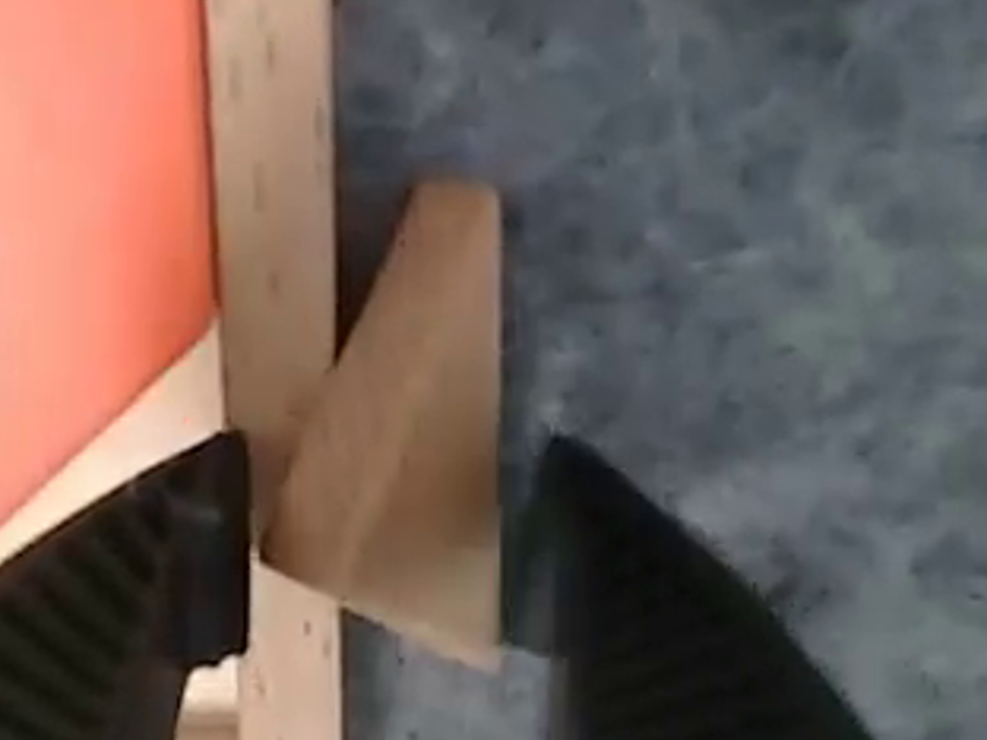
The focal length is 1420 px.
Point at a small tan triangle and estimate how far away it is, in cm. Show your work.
Location: (387, 498)
Opposite edges: (308, 423), (498, 423)
Size in the image = 498 - 308 = 190 px
True size ≈ 1.6 cm
Distance from the camera = focal length * true size / size in the image = 1420 * 1.6 / 190 = 12.0 cm
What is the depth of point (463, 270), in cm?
11.2
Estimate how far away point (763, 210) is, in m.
0.12
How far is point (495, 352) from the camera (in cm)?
11.6
